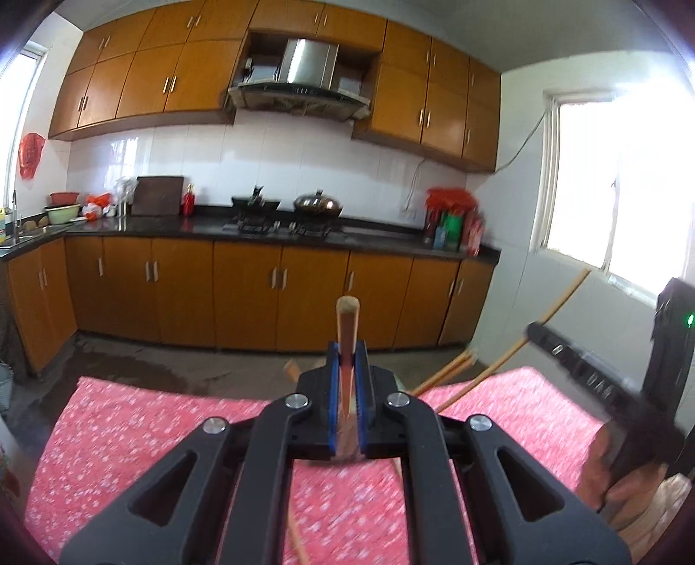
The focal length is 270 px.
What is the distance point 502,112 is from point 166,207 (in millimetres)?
2754

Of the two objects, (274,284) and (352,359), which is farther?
(274,284)

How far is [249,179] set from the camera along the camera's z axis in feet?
5.696

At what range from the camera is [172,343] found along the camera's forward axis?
1410mm

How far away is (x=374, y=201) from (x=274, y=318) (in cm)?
118.2

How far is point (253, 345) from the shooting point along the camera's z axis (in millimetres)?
1559

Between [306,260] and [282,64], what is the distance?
4.267 feet

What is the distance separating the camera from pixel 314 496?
0.296 m

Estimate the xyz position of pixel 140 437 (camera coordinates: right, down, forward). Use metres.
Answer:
(-0.344, 0.256, 0.291)

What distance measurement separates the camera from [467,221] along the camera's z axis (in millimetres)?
1942

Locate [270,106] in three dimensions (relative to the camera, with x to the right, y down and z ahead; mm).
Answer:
(-512, -1205, 1475)

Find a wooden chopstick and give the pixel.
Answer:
(348,322)

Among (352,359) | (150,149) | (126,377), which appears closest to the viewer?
(352,359)

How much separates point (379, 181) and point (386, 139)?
391 mm

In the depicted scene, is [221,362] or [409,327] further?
[409,327]

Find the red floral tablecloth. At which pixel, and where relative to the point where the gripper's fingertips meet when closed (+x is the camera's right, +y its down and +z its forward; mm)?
[143, 435], offset (-341, 220, 168)

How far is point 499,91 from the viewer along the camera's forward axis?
1.562m

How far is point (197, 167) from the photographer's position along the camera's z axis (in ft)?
5.246

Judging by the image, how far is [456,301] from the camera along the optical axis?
1.843m
